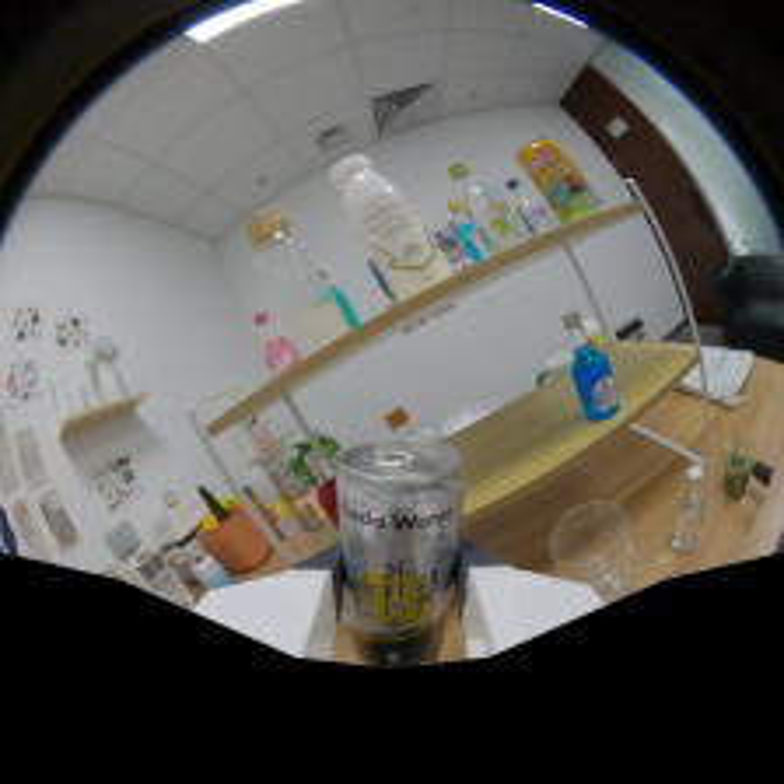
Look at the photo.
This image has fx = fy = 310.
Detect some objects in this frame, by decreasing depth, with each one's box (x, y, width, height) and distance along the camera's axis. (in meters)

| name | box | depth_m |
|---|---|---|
| orange-brown plant pot | [196, 508, 77, 66] | 0.608 |
| pink bottle | [256, 312, 45, 62] | 0.347 |
| small clear glass bottle | [508, 178, 48, 56] | 0.288 |
| small clear glass bottle | [245, 210, 105, 147] | 0.229 |
| blue liquid bottle | [564, 312, 56, 108] | 0.221 |
| white milk bottle | [329, 154, 123, 147] | 0.208 |
| yellow drink can | [518, 136, 84, 88] | 0.192 |

